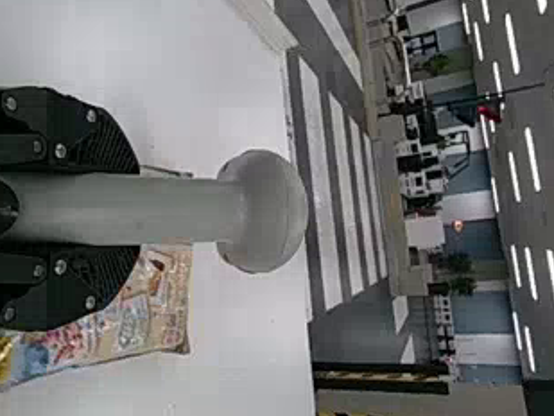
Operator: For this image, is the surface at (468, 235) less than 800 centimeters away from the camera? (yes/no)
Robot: no
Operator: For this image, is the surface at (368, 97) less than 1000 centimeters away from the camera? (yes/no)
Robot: yes
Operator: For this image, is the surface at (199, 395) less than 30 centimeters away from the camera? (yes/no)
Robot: no
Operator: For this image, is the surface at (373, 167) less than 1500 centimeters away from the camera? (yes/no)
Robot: yes
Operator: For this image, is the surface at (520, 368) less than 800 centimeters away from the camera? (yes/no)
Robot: no
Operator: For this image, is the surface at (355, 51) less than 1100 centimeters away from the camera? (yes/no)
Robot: yes
